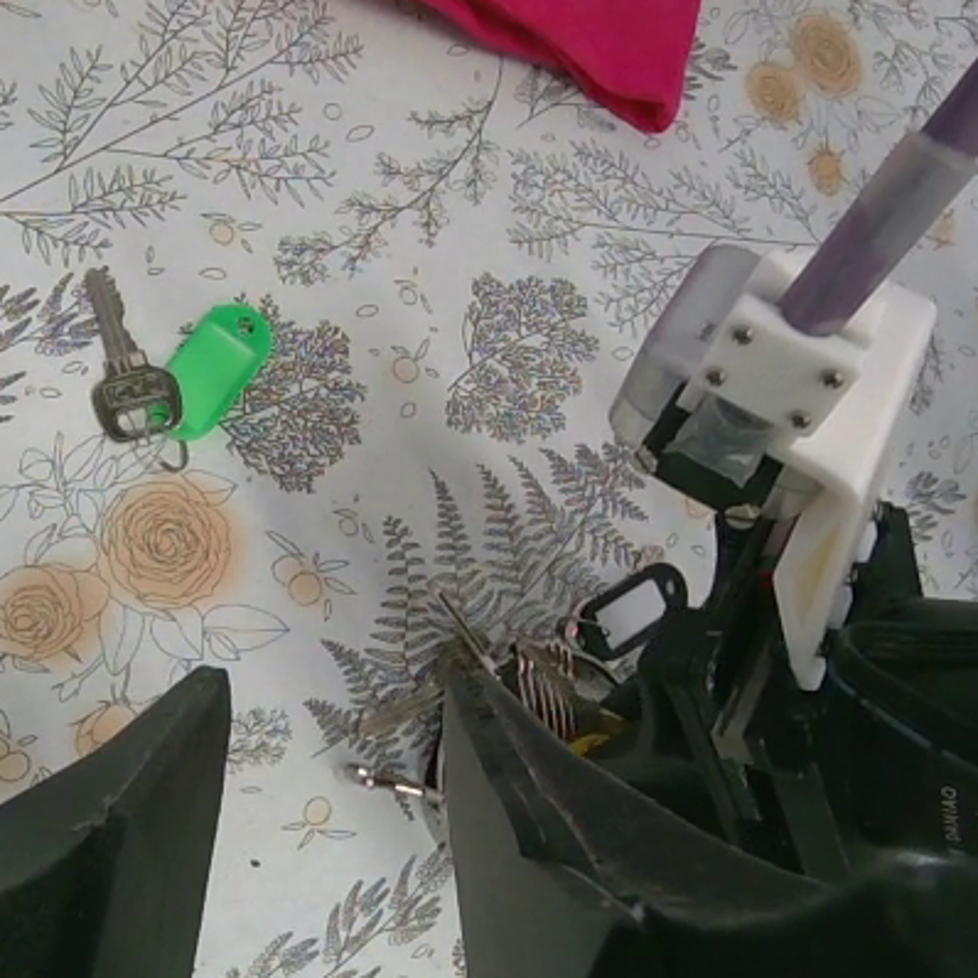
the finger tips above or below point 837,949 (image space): Above.
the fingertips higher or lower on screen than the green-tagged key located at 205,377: Lower.
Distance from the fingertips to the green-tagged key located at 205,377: 0.16 meters.
